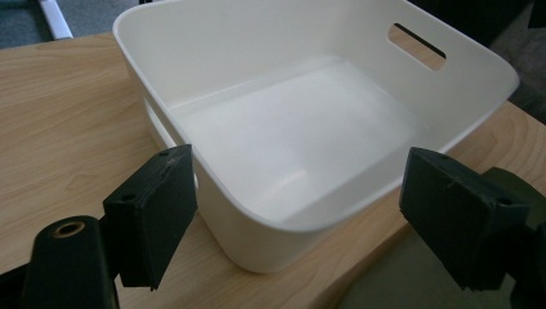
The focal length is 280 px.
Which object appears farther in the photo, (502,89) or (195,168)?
(502,89)

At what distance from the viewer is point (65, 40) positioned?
0.305 m

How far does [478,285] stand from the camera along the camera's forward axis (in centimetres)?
6.9

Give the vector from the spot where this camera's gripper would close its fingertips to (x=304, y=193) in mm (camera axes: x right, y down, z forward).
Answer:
(17, 26, 123)

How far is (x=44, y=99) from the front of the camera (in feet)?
0.825

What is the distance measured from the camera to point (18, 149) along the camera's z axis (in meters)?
0.218

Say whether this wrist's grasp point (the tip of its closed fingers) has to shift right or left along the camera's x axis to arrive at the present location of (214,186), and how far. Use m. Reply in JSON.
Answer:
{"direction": "left", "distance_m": 0.036}

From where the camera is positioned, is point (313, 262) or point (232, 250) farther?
point (313, 262)

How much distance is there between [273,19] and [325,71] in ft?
0.314

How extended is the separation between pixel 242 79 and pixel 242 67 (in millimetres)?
13

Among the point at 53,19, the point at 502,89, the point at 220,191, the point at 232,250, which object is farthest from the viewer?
the point at 53,19

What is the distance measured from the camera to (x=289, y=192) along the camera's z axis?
0.235 meters

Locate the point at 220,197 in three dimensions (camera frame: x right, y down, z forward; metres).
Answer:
(-0.023, 0.019, 0.125)

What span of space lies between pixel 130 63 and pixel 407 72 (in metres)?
0.277

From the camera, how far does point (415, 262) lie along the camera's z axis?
192 millimetres

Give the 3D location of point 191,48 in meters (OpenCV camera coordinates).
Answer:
(-0.072, -0.093, 0.244)

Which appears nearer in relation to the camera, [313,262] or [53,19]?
[313,262]

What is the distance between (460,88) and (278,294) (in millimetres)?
250

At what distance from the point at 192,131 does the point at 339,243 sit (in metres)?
0.159

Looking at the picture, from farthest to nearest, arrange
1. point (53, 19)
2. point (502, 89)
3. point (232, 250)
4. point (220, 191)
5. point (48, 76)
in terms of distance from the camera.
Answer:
point (53, 19), point (48, 76), point (502, 89), point (232, 250), point (220, 191)

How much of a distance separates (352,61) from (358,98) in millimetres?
63

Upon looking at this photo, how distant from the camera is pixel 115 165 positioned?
0.223 m

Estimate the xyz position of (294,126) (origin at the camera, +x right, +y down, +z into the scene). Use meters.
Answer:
(0.021, -0.028, 0.281)

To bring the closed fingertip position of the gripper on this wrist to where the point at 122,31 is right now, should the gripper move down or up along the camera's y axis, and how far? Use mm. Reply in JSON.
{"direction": "up", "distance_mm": 90}

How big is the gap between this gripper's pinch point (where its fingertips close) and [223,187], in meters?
0.032

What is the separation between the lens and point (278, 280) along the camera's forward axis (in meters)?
0.191

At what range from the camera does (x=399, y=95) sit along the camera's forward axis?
326 mm
